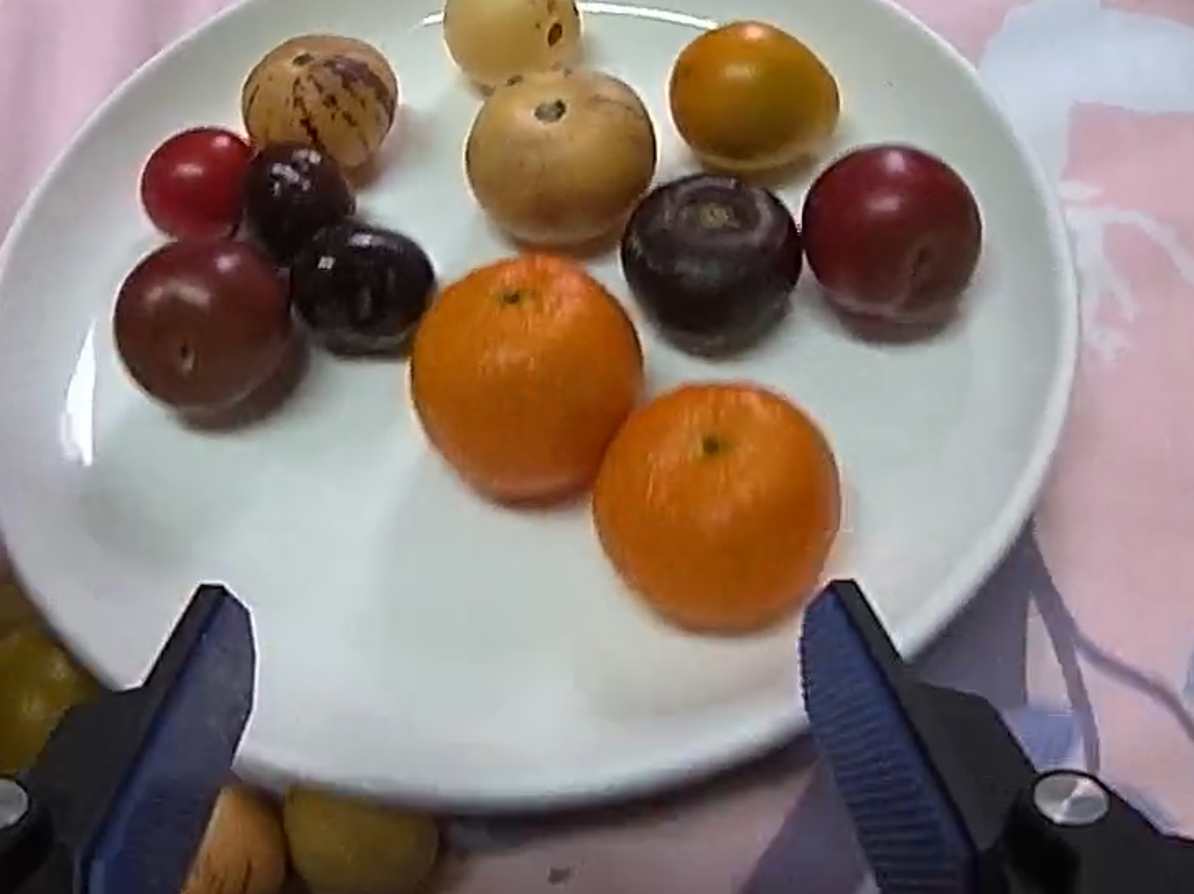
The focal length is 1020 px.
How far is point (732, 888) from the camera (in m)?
0.162
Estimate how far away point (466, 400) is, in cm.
19.1
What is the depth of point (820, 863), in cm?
16.2
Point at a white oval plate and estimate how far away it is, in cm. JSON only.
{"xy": [460, 652], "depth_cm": 19.0}
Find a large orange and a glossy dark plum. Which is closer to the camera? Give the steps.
Large orange: pixel (524, 363), depth ≈ 18.7 cm
Glossy dark plum: pixel (359, 282), depth ≈ 22.1 cm
Depths: 18.7 < 22.1
Closer to the camera: large orange
